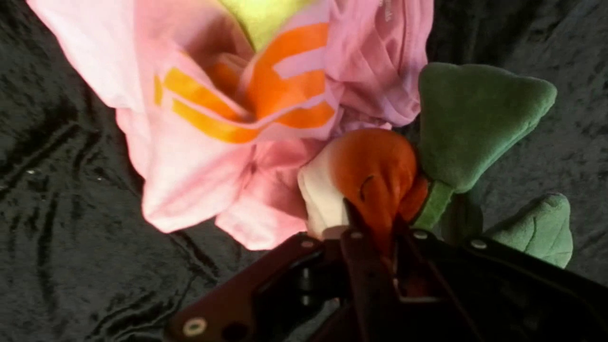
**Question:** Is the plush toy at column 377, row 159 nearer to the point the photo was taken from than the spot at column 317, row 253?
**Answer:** No

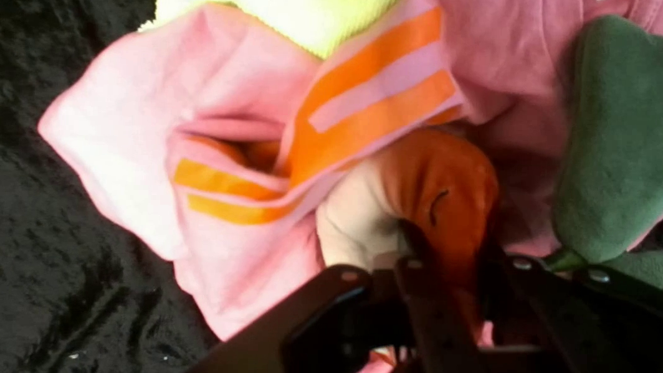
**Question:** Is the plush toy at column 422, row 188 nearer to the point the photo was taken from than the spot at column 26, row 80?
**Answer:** Yes

